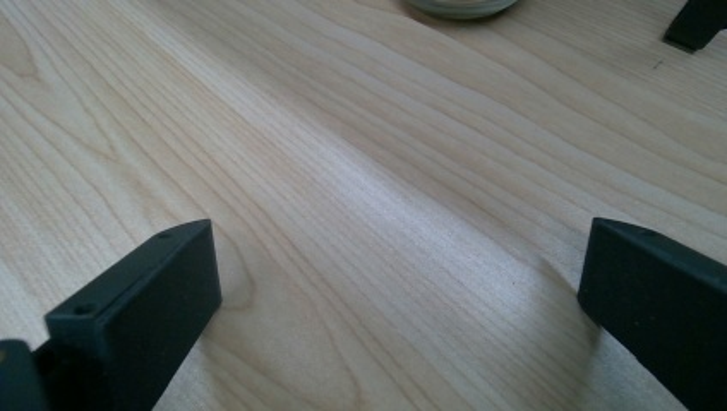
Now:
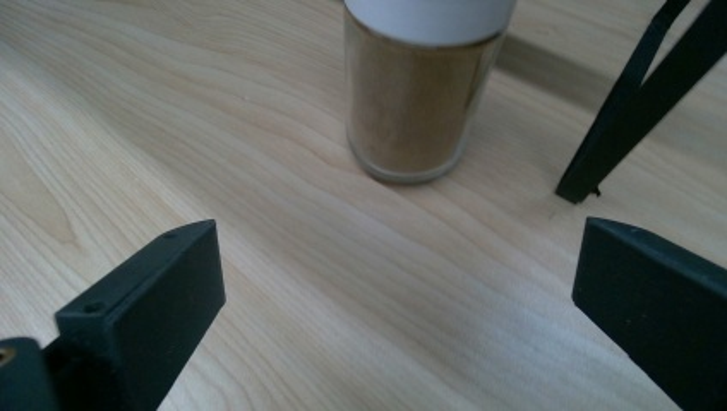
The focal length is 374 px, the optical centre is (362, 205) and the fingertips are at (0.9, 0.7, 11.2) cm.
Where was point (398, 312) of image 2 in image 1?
[445, 166]
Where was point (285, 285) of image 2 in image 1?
[293, 132]
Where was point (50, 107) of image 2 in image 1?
out of view
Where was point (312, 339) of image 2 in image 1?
[328, 192]
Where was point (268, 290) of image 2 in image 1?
[271, 136]
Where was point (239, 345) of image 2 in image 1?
[232, 194]
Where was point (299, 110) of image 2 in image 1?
out of view
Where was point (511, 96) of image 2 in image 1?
out of view
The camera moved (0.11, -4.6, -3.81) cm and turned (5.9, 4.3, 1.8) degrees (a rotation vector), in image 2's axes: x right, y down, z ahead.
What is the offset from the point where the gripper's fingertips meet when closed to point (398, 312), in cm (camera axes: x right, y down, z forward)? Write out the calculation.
In image 1: (445, 166)
Lens distortion: small
Without the rotation = (445, 166) rotated by (-5.9, -4.3, -1.8) degrees = (415, 203)
Disparity in y = 203 − 312 = -109 px
Pixels from centre = 203 − 205 = -2 px
Depth = (focal length × move down − pixels from centre × move ahead) ÷ disparity = (374 × (-4.6) − (-2) × (-3.81)) ÷ (-109) = (-1720.4 − 7.62) ÷ (-109) = -1728.02 ÷ (-109) = 15.9 cm
Right of the camera = (x − centre x) × depth ÷ focal length = (398 − 362) × 15.9 ÷ 374 = 1.5 cm
Down from the camera = (y − centre y) × depth ÷ focal length = (312 − 205) × 15.9 ÷ 374 = 4.5 cm
From the fingertips = (right, down, depth) − fingertips = (1.5, 4.5, 15.9) − (0.9, 0.7, 11.2) = (0.6, 3.8, 4.7) cm
Between the fingers? no
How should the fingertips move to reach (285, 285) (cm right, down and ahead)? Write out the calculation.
In image 1: (293, 132)
Lens distortion: small
Without the rotation = (293, 132) rotated by (-5.9, -4.3, -1.8) degrees = (263, 173)
Disparity in y = 173 − 285 = -112 px
Pixels from centre = 173 − 205 = -32 px
Depth = (focal length × move down − pixels from centre × move ahead) ÷ disparity = (374 × (-4.6) − (-32) × (-3.81)) ÷ (-112) = (-1720.4 − 121.92) ÷ (-112) = -1842.32 ÷ (-112) = 16.4 cm
Right of the camera = (x − centre x) × depth ÷ focal length = (285 − 362) × 16.4 ÷ 374 = -3.4 cm
Down from the camera = (y − centre y) × depth ÷ focal length = (285 − 205) × 16.4 ÷ 374 = 3.5 cm
From the fingertips = (right, down, depth) − fingertips = (-3.4, 3.5, 16.4) − (0.9, 0.7, 11.2) = (-4.3, 2.8, 5.2) cm
Between the fingers? no
